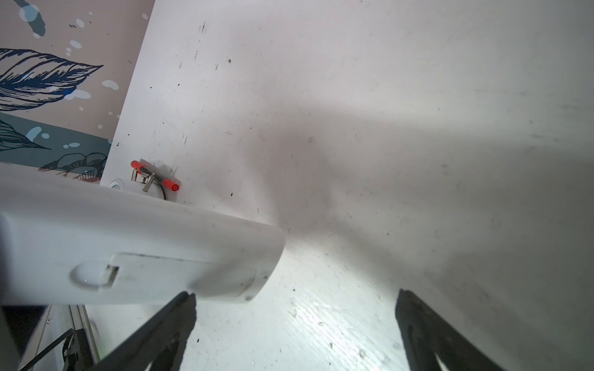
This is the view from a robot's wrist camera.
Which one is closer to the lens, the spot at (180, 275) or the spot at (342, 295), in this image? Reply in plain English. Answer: The closer one is the spot at (180, 275).
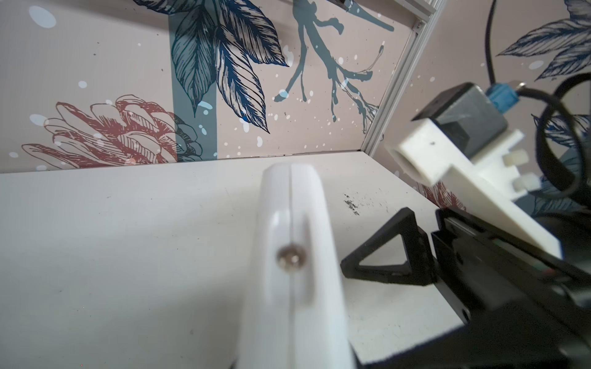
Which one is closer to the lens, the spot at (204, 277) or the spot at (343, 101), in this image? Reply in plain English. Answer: The closer one is the spot at (204, 277).
